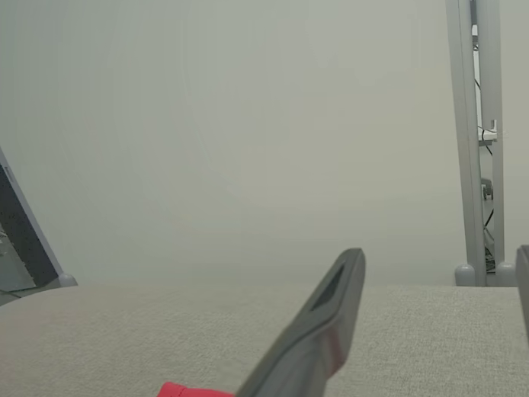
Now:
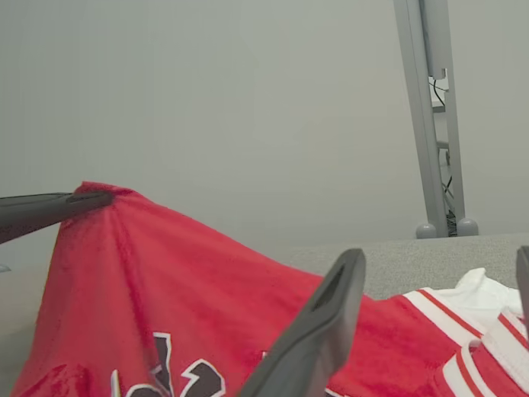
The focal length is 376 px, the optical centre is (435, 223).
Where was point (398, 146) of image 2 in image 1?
[443, 188]
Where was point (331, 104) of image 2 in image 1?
[382, 145]
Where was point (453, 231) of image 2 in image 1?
[490, 273]
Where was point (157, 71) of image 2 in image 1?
[227, 109]
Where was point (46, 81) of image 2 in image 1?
[128, 112]
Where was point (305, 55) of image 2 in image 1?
[362, 100]
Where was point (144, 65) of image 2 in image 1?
[216, 104]
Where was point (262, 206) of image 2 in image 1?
[310, 237]
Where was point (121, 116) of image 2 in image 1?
[191, 148]
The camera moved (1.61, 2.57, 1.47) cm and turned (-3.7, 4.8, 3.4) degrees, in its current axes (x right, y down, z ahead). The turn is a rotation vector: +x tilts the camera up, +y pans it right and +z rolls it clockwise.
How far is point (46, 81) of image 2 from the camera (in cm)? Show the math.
Same point in image 1: (128, 112)
Lens distortion: too large to triangulate
Depth ≈ 59.4 cm
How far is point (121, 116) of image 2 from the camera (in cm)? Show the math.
Same point in image 1: (191, 148)
Lens distortion: too large to triangulate
Depth ≈ 61.8 cm
